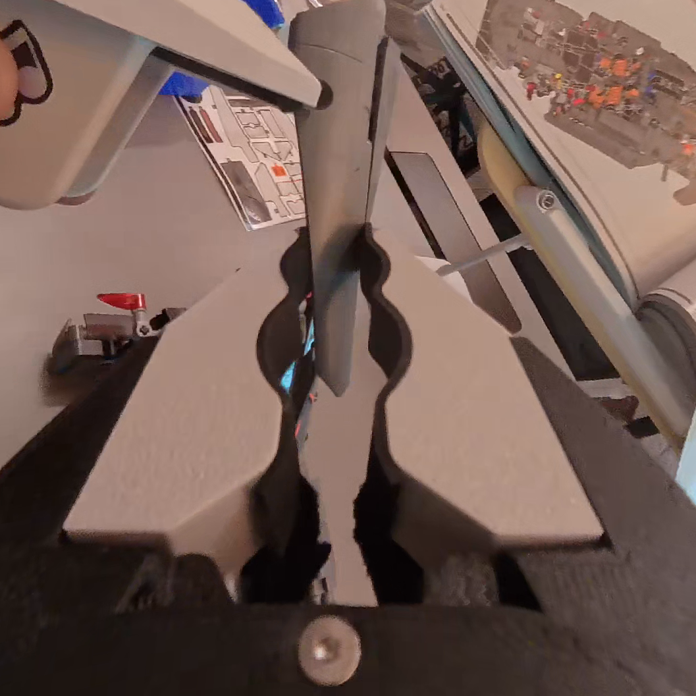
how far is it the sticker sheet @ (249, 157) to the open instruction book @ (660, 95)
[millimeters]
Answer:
307 millimeters
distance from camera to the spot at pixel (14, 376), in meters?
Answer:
0.262 meters
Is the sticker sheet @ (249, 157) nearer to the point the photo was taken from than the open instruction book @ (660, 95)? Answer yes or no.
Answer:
No
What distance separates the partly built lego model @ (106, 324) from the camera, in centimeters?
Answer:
27.1 centimeters
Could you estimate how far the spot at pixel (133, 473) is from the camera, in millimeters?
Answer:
72 millimeters
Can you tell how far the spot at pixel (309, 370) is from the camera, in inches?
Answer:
6.6 inches
